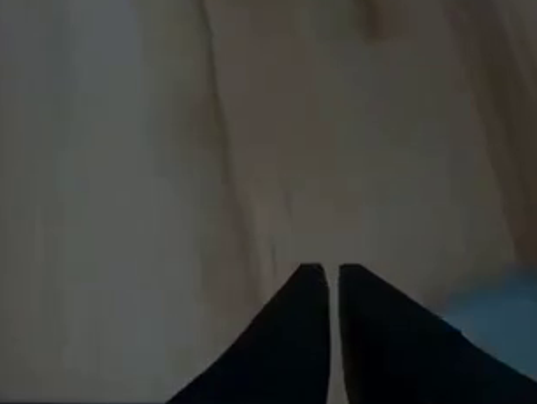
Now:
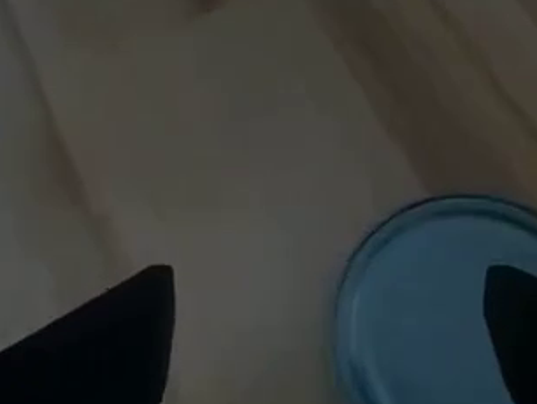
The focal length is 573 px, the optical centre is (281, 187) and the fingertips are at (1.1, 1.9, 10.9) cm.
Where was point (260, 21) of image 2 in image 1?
[413, 56]
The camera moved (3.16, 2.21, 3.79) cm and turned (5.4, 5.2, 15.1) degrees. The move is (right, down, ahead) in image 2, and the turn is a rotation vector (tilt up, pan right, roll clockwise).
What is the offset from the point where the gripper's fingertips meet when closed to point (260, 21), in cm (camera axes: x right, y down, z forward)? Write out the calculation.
Same point in image 1: (413, 56)
Lens distortion: small
With the camera's turn undone = (413, 56) rotated by (-5.4, -5.2, -15.1) degrees = (328, 91)
Parallax in y = 91 - 21 = 70 px
Pixels from centre = 91 - 187 = -96 px
Depth = (focal length * move down - pixels from centre * move ahead) / parallax = (573 * 2.21 - (-96) * 3.79) / 70 = (1266.33 - (-363.84)) / 70 = 1630.17 / 70 = 23.3 cm
Right of the camera = (x - centre x) * depth / focal length = (260 - 281) * 23.3 / 573 = -0.9 cm
Down from the camera = (y - centre y) * depth / focal length = (21 - 187) * 23.3 / 573 = -6.8 cm
From the fingertips = (right, down, depth) - fingertips = (-0.9, -6.8, 23.3) - (1.1, 1.9, 10.9) = (-2.0, -8.7, 12.4) cm
Between the fingers? no
